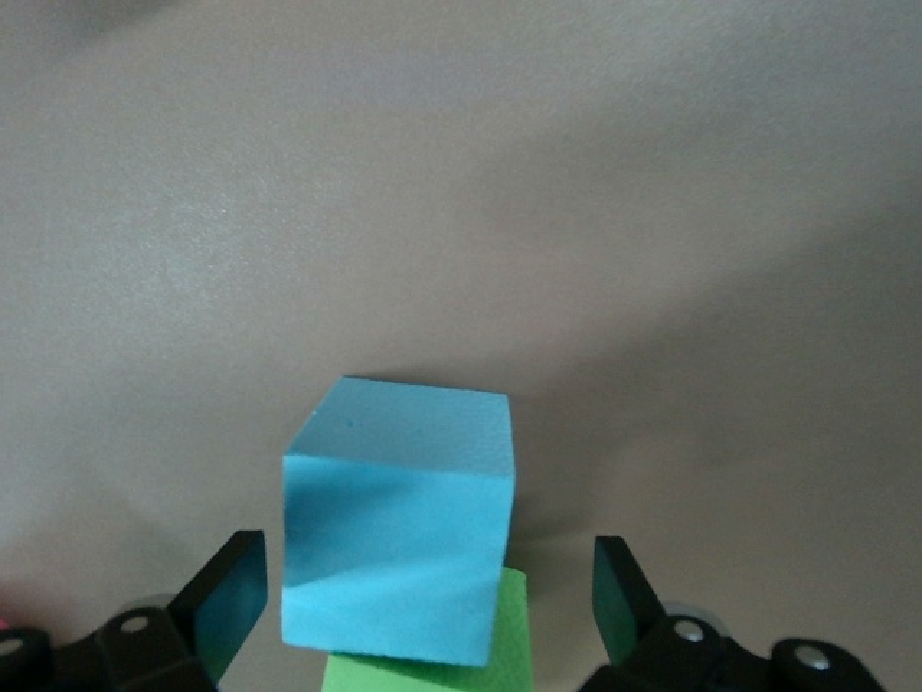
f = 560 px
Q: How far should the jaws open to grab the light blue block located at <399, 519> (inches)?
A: I'd say 2.3 in.
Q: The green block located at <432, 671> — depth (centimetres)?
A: 15.9 cm or so.
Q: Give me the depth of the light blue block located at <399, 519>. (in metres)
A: Roughly 0.141 m from the viewpoint.
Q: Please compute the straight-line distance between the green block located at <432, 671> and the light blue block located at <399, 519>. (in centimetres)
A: Straight line: 5.3 cm.
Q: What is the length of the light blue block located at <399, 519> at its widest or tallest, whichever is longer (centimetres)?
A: Best guess, 8.1 cm.
